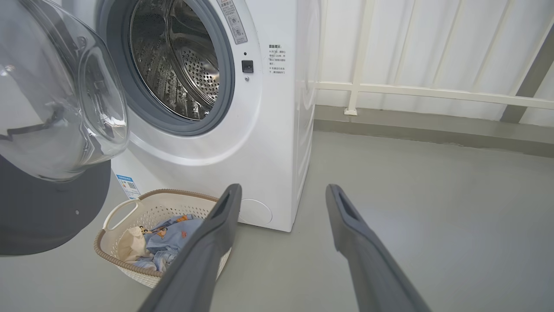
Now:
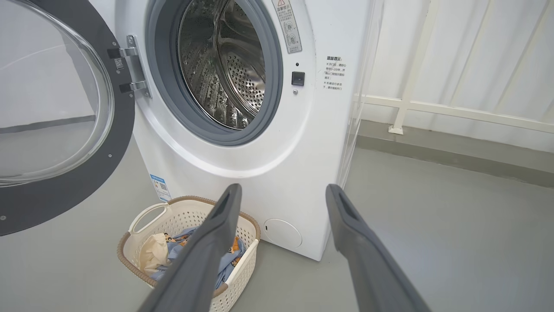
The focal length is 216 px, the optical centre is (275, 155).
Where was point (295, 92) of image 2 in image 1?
[246, 79]
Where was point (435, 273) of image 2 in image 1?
[389, 228]
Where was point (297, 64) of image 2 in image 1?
[244, 53]
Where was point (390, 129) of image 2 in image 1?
[345, 111]
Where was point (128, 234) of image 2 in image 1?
[103, 231]
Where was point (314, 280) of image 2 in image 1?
[285, 249]
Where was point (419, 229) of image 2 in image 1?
[374, 194]
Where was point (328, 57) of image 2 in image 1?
[269, 45]
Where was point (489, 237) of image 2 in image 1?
[433, 194]
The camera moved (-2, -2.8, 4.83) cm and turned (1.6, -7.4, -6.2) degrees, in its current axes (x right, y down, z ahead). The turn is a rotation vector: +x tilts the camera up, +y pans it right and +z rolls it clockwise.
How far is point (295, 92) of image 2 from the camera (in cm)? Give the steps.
Same point in image 1: (246, 79)
Lens distortion: small
With the camera's turn undone = (246, 79) rotated by (-1.6, 7.4, 6.2) degrees = (282, 85)
Disparity in x = 282 - 295 = -13 px
Pixels from centre = 282 - 275 = 7 px
Depth = (focal length * move right - pixels from centre * move ahead) / disparity = (216 * (-2) - 7 * 4.83) / (-13) = (-432 - 33.81) / (-13) = -465.81 / (-13) = 35.8 cm
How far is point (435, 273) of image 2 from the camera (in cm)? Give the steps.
Same point in image 1: (389, 228)
Lens distortion: too large to triangulate
Estimated depth ≈ 53.4 cm
